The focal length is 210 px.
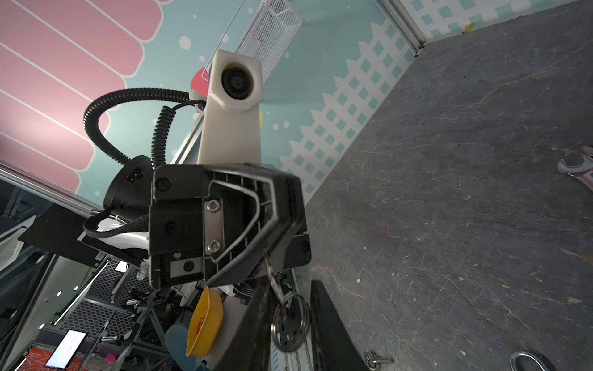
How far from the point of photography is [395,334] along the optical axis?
0.981 ft

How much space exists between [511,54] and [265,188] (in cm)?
54.0

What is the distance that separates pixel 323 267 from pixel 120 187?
0.428 meters

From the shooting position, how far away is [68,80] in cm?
55.5

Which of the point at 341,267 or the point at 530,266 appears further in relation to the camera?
the point at 341,267

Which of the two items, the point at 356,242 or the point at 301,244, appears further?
the point at 356,242

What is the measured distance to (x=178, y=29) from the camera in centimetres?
56.4

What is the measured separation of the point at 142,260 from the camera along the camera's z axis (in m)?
0.379

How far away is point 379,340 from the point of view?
12.29 inches

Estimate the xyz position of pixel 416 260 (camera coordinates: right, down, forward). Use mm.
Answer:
(198, 122, 327)

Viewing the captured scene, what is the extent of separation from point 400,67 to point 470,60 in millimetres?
284

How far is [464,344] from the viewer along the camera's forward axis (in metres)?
0.238

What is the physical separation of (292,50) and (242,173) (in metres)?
0.644

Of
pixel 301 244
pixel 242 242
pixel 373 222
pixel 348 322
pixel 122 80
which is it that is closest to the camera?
pixel 242 242

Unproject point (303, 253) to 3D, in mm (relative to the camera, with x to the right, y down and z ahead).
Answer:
(8, 49, 144)

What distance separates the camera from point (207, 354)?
0.722 metres

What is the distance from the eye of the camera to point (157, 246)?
0.118 m

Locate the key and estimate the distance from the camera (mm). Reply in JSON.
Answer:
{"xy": [272, 276], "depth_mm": 93}
